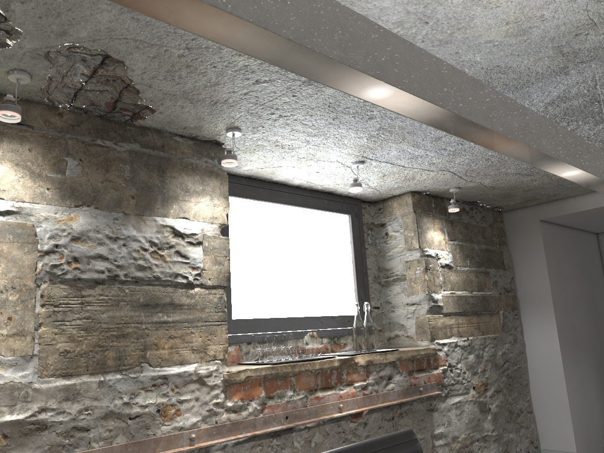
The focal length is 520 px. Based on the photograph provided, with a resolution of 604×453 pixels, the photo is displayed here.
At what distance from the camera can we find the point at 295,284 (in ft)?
10.8

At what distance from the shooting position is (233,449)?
229cm

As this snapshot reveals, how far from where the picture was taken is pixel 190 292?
2.31 meters

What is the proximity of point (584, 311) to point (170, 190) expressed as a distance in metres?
3.99

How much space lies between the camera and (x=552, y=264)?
4391 millimetres

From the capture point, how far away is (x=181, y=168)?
7.88ft

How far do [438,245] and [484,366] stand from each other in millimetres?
972

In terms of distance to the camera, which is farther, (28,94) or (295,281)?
(295,281)

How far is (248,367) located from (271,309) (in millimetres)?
682

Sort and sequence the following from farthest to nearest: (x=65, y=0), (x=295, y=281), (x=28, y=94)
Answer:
(x=295, y=281)
(x=28, y=94)
(x=65, y=0)

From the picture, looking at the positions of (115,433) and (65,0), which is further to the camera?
(115,433)

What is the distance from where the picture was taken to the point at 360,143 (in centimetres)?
270

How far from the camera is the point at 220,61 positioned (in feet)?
5.96

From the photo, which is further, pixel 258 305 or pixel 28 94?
pixel 258 305

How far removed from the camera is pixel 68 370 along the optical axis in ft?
6.25

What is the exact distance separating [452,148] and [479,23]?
123cm

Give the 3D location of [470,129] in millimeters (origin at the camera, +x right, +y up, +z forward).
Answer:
(377, 216, 1167)

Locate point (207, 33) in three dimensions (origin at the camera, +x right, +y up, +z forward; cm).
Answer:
(-13, 27, 74)

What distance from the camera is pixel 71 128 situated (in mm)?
2088

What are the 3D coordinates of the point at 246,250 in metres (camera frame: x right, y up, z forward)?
(-0.33, -0.14, 3.06)

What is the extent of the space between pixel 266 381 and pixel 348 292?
125 cm

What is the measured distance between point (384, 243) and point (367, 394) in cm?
123

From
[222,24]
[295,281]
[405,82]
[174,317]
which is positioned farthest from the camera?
[295,281]
